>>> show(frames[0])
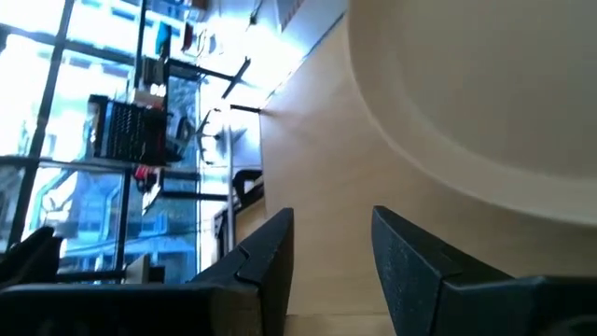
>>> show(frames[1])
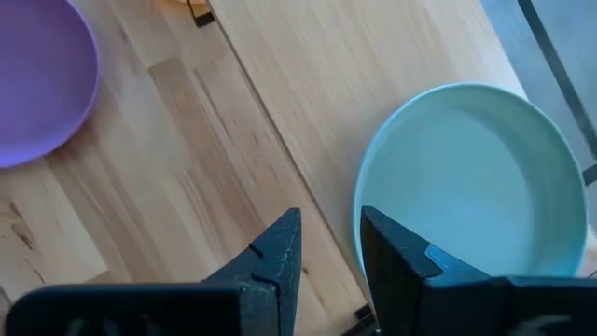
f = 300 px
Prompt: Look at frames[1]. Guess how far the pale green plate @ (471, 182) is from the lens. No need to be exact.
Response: Approx. 0.2 m

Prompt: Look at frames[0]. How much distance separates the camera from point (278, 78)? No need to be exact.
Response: Approx. 2.5 m

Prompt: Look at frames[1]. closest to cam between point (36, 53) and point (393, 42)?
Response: Point (393, 42)

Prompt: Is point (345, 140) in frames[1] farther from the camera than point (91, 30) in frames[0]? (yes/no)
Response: No

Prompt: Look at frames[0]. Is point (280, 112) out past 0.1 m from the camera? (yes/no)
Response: Yes

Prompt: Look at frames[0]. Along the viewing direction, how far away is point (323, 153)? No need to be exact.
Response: Approx. 0.2 m

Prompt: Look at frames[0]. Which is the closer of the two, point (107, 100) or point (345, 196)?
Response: Point (345, 196)

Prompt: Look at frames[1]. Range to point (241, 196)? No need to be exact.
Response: Approx. 0.3 m

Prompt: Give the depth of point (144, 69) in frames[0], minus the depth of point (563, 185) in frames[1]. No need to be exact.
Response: 2.3 m

